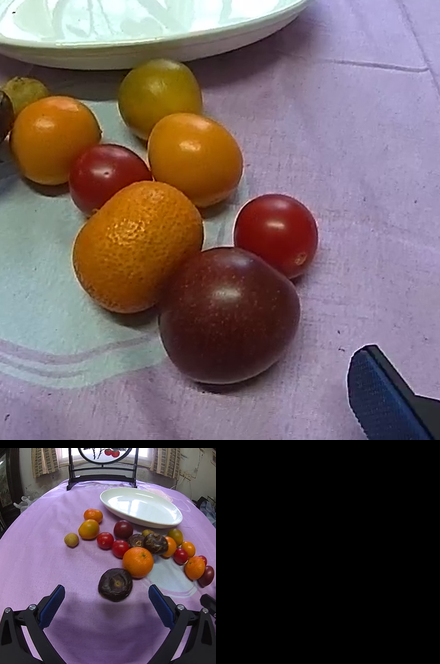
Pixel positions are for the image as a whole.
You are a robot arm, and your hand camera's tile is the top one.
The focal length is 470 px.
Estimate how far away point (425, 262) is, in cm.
16.1
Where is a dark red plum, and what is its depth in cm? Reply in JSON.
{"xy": [228, 313], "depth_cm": 12.0}
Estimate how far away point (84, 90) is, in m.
0.24
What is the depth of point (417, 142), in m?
0.20
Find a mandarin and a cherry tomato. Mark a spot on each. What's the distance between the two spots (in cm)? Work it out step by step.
Mandarin: at (137, 244), depth ≈ 13.6 cm
Cherry tomato: at (276, 233), depth ≈ 14.9 cm
Difference in the image plane ≈ 4.4 cm
Depth difference = 14.9 - 13.6 = 1.3 cm
Distance = √(difference in the image plane² + depth difference²) = √(4.4² + 1.3²) = 4.6 cm
